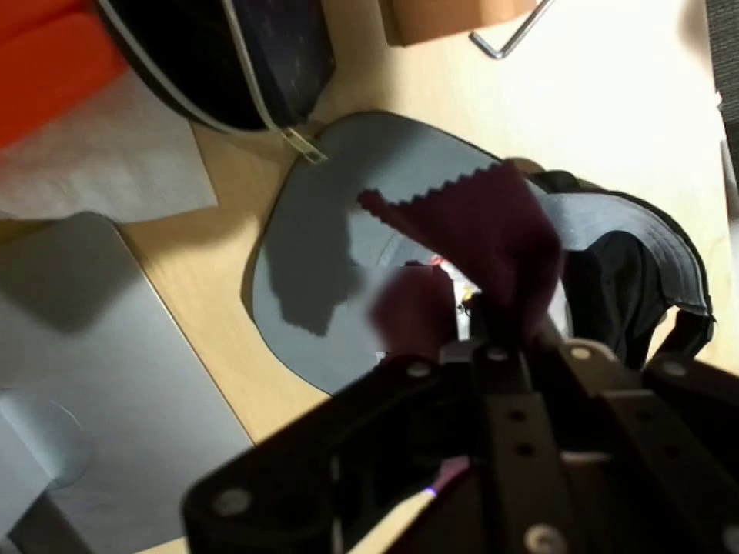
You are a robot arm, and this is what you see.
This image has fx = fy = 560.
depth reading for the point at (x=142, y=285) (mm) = 359
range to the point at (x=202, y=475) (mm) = 417
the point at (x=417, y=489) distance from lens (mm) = 121
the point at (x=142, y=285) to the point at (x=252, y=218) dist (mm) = 81
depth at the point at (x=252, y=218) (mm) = 345
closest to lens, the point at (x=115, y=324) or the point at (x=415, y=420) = point at (x=415, y=420)
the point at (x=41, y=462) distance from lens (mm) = 412
